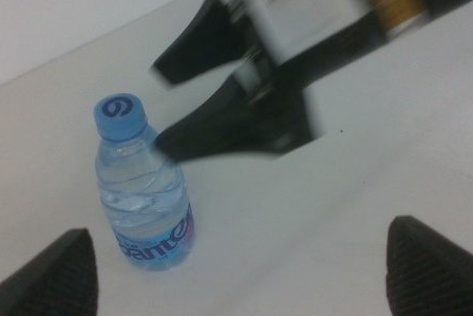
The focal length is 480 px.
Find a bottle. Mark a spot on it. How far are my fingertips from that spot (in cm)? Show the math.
Where the fingertips would meet: pixel (251, 251), depth ≈ 11.9 cm
Bottle: pixel (140, 178), depth ≈ 30.9 cm
Forward = object depth − fingertip depth = 30.9 − 11.9 = 19.0 cm
Right of the fingertips ≈ -6.5 cm
Down from the fingertips ≈ -0.2 cm
Straight-line distance = √(forward² + right² + down²) = √(19.0² + (-6.5)² + (-0.2)²) = 20.1 cm
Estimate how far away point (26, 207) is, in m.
0.454
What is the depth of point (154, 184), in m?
0.317
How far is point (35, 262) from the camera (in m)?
0.094
